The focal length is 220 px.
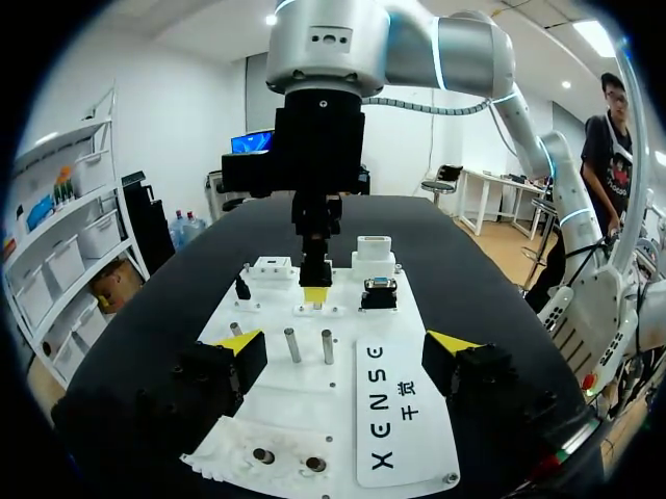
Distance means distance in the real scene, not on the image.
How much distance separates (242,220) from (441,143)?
2891 millimetres

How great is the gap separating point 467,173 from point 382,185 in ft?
3.950

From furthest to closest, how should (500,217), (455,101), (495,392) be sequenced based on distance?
1. (500,217)
2. (455,101)
3. (495,392)

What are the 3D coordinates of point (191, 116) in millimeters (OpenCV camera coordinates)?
(-1705, -1548, 1662)

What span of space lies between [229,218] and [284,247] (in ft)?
1.009

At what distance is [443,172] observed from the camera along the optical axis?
182.3cm

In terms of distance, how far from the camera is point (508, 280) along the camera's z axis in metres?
0.293

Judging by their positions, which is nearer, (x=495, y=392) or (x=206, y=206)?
(x=495, y=392)

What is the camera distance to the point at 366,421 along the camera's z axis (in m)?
0.132

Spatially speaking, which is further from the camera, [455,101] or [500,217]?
[500,217]

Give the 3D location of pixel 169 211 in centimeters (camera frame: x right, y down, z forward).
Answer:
(-173.8, -42.6, 165.1)

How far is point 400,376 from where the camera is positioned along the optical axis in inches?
6.62

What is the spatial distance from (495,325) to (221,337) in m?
0.323

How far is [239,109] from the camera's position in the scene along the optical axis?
2.452 metres

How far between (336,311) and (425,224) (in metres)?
0.376

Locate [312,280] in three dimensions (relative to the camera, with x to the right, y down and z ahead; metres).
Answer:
(-0.023, 0.020, 0.166)

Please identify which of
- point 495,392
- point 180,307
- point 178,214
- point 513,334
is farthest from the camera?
point 178,214

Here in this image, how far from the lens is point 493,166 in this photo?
2386mm

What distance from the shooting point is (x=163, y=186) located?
1531 mm

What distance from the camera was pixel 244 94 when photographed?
2.429 meters

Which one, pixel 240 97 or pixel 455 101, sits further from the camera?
pixel 240 97

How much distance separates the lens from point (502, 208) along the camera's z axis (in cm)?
277.5

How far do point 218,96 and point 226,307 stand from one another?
3.099m
